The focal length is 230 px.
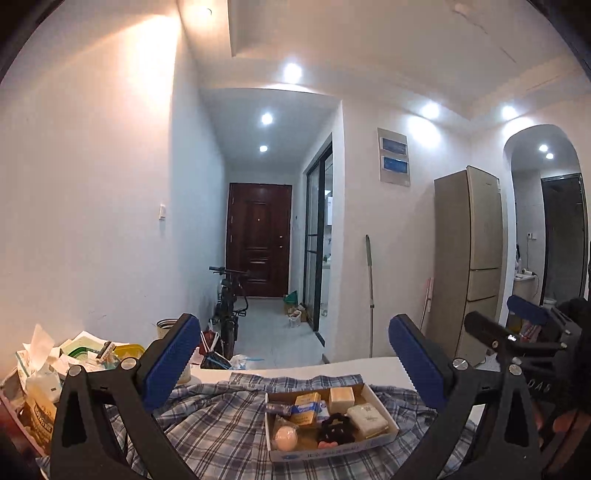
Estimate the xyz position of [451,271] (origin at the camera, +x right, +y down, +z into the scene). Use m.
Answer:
(1.315, 0.187, 1.572)

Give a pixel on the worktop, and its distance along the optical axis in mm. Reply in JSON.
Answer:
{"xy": [342, 367], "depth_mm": 625}

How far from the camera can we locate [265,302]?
3.941 m

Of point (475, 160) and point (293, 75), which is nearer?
point (293, 75)

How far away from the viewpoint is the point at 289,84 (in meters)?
1.568

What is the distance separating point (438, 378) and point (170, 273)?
1.634 metres

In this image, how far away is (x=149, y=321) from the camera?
104.2 centimetres

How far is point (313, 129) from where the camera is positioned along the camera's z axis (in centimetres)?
236.2

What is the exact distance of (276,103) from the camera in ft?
5.999

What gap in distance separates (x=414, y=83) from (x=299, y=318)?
3021 mm

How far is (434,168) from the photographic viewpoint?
1790mm

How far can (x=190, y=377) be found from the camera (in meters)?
0.493

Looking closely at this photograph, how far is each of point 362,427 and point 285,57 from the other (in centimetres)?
198.1

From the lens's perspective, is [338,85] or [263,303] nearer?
[338,85]

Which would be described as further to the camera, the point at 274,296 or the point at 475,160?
the point at 274,296

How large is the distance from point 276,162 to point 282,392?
3.721 meters

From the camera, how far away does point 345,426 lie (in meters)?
0.318

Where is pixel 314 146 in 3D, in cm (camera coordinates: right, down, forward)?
(24.5, -127.4, 261.7)
